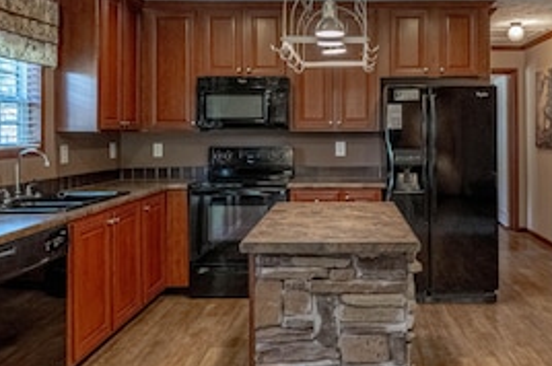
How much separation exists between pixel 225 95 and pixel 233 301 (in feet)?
5.39

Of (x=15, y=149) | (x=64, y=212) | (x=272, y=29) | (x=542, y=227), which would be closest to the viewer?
(x=64, y=212)

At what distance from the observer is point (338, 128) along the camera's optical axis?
4.96 meters

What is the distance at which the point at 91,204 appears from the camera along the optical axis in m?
3.57

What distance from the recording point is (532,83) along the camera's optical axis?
21.5 feet

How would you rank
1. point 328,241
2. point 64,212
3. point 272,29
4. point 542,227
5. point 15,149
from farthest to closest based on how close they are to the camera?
1. point 542,227
2. point 272,29
3. point 15,149
4. point 64,212
5. point 328,241

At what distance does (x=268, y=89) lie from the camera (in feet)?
15.9

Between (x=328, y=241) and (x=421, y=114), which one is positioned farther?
(x=421, y=114)

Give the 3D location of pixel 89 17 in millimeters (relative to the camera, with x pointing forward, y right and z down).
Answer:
(4231, -1273, -1170)

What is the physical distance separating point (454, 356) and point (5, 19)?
10.6ft

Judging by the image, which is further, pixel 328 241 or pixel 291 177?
pixel 291 177

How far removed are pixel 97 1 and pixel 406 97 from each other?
2346 millimetres

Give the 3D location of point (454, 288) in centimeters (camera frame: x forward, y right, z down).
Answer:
(450, 139, 81)

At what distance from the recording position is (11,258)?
2665 millimetres

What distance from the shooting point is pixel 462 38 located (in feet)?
15.5

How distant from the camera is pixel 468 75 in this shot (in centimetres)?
474

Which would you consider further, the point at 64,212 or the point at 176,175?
the point at 176,175

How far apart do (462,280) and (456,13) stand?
85.7 inches

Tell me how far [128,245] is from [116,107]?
1.11m

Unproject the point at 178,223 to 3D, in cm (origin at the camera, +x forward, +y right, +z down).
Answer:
(480, -73, 30)

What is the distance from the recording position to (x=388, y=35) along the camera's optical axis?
15.7 ft

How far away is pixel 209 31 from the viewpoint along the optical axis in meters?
4.99

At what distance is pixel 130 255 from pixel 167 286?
0.80 metres
